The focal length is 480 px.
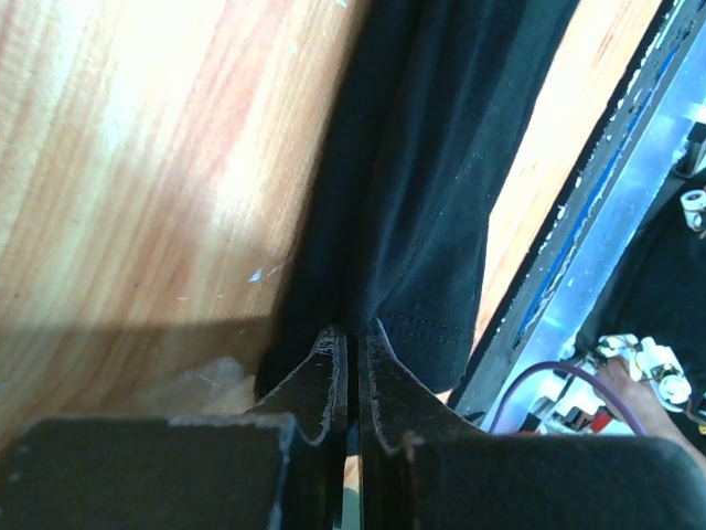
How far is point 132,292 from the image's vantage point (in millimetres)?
93

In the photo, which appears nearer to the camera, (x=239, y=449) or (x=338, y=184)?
(x=239, y=449)

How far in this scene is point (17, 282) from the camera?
75 millimetres

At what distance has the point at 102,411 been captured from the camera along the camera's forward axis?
100 mm

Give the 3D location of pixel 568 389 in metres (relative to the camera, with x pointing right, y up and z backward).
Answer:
(0.468, -0.270, -1.023)

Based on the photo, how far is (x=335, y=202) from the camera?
0.399 feet

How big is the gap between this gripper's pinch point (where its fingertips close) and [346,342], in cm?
3.0

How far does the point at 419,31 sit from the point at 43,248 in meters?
0.092

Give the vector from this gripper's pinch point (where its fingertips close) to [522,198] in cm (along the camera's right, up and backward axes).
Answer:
(9.0, 5.4, -10.3)

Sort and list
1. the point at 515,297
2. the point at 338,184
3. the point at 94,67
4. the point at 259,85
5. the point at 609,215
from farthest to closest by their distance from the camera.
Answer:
the point at 609,215, the point at 515,297, the point at 338,184, the point at 259,85, the point at 94,67

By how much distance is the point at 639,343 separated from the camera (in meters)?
0.859

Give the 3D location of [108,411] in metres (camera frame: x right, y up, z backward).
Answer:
(-0.052, -0.031, -0.102)

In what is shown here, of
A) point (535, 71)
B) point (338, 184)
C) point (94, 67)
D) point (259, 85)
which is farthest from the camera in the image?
point (535, 71)

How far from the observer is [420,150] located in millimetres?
124

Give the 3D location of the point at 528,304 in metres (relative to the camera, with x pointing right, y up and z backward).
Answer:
(0.146, -0.033, -0.394)

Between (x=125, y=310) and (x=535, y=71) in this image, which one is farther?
(x=535, y=71)

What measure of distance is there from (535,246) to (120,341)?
12.12 inches

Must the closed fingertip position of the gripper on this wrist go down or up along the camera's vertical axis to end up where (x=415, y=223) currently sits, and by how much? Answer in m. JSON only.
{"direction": "up", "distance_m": 0.030}

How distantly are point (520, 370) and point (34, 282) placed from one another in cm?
49.6

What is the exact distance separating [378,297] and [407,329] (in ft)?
0.110

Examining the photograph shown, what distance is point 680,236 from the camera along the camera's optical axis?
34.30 inches

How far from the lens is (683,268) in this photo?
2.792 ft

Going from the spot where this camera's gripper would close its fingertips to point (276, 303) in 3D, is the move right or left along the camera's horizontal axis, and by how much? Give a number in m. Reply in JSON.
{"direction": "left", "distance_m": 0.021}

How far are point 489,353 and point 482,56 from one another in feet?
0.916

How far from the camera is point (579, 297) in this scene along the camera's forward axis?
625 millimetres

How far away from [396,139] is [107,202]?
0.068 meters

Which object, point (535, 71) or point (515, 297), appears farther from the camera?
point (515, 297)
